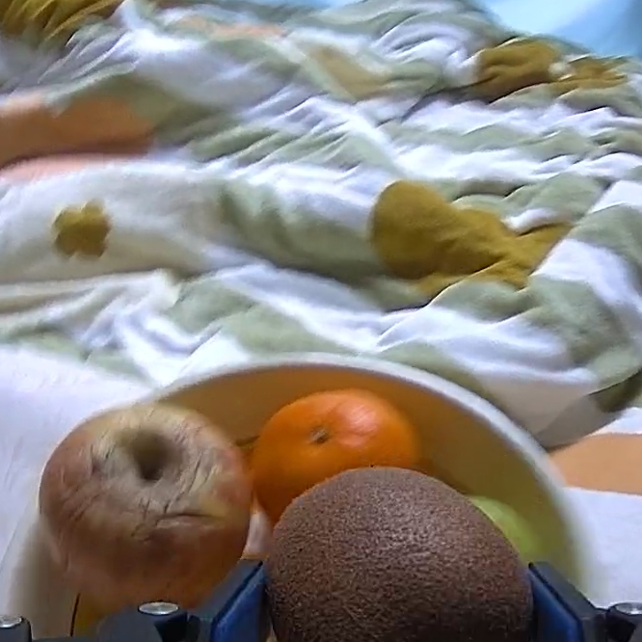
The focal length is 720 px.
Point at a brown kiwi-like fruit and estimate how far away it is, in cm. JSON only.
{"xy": [399, 597], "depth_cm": 11.2}
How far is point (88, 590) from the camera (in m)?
0.200
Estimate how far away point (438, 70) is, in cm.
89.3
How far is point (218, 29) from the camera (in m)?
0.835
